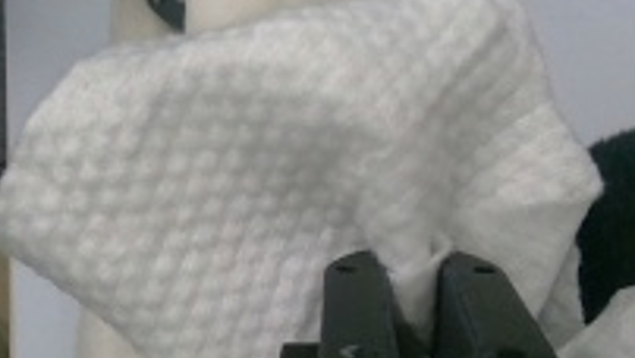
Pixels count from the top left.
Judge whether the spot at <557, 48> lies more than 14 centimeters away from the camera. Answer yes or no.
yes
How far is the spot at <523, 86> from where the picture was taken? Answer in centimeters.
approx. 12.7 centimeters
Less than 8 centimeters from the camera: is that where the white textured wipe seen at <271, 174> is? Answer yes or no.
no
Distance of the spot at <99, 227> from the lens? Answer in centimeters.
approx. 10.9 centimeters
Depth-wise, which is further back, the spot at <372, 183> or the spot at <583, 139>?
the spot at <583, 139>
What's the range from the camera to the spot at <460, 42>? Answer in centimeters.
approx. 11.5 centimeters
